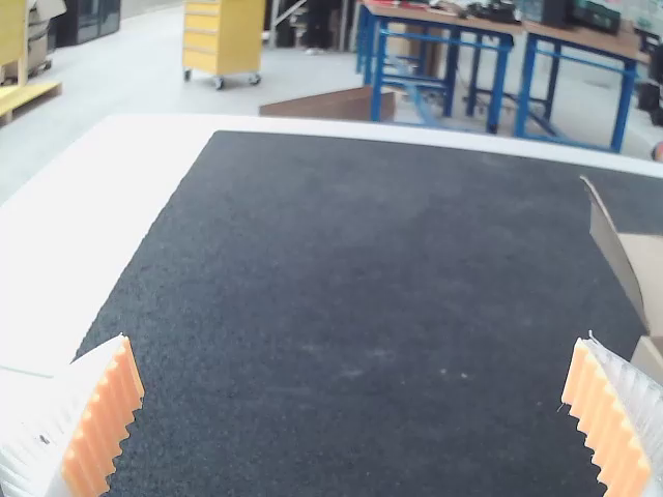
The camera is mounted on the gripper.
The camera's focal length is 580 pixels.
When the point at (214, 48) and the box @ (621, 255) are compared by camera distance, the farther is the point at (214, 48).
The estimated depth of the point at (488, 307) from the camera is 51.4 cm.
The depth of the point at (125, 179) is 71.6 cm.
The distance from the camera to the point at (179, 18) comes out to 682.7 cm.
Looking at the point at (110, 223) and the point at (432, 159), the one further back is the point at (432, 159).
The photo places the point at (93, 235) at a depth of 57.4 cm.
